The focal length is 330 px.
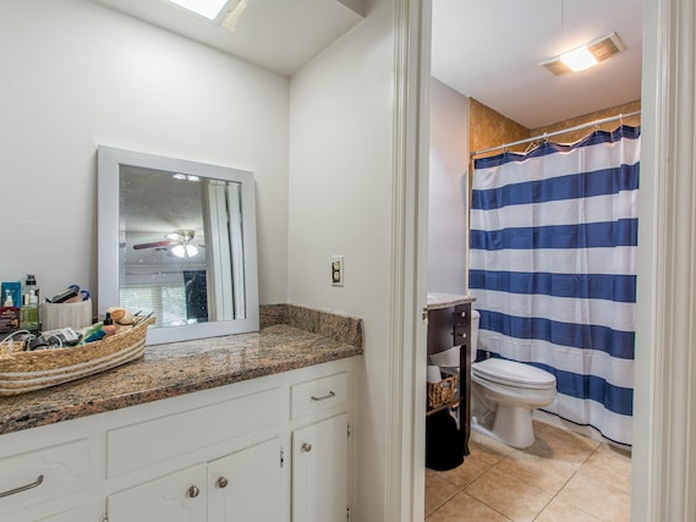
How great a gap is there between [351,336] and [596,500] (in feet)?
4.95

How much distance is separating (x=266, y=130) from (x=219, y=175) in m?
0.36

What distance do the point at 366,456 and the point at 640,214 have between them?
1174 millimetres

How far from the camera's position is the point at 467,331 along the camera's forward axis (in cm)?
194

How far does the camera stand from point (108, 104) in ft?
4.17

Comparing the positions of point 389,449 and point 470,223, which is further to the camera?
point 470,223

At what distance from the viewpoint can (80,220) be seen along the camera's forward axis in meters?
1.22

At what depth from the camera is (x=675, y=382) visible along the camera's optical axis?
60 centimetres

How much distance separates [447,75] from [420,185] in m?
1.62

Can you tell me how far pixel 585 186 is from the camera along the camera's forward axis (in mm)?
2218

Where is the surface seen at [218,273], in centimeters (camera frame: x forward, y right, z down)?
(148, -58, 5)

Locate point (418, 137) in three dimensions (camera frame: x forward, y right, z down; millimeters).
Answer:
(1179, 256, -445)

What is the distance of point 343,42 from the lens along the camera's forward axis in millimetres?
1419

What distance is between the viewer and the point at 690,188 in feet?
1.94

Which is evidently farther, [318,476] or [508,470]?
[508,470]

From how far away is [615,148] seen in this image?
211 centimetres

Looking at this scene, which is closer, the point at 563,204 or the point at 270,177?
the point at 270,177

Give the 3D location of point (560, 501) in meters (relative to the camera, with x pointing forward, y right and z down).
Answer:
(1.58, 1.03, 1.17)

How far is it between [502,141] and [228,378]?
2.98 m

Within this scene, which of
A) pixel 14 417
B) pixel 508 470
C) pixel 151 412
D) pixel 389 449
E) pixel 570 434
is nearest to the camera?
pixel 14 417

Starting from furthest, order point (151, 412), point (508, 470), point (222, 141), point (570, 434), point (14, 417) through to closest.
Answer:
point (570, 434), point (508, 470), point (222, 141), point (151, 412), point (14, 417)

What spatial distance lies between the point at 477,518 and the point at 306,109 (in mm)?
2082

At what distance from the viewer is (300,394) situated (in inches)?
45.7
